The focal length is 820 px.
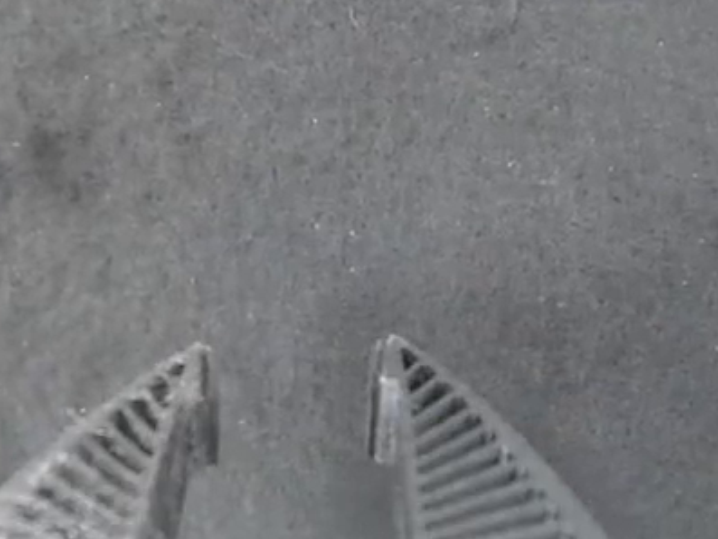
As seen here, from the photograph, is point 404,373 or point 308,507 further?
point 308,507

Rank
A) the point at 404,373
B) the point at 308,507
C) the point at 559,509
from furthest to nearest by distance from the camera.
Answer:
the point at 308,507 → the point at 404,373 → the point at 559,509

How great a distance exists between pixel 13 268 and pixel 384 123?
0.08 meters

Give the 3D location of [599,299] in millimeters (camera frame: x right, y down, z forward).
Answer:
(45, 6, 159)

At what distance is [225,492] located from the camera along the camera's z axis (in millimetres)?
152

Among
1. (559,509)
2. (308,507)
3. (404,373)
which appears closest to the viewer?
(559,509)

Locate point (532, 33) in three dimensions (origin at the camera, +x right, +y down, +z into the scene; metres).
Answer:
(0.035, -0.048, 0.170)

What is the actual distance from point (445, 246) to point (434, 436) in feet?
0.18

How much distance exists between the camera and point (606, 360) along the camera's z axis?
157 mm

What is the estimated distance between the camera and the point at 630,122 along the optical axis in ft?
0.55

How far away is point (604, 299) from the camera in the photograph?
15.9 cm

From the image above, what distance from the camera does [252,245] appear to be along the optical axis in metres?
0.16

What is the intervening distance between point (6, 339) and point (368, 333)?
0.07m

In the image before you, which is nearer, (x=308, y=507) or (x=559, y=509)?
(x=559, y=509)

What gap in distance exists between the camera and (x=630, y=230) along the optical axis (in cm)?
16.2

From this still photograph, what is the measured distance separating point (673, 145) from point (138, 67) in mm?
108

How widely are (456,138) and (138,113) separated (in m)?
0.07

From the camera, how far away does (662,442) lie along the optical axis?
0.505 ft

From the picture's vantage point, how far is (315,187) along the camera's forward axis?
163 mm

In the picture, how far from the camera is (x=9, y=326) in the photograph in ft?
0.52

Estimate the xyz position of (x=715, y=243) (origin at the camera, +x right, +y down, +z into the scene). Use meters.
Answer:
(0.067, -0.005, 0.161)

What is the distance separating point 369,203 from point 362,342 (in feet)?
0.09

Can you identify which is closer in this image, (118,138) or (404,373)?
(404,373)
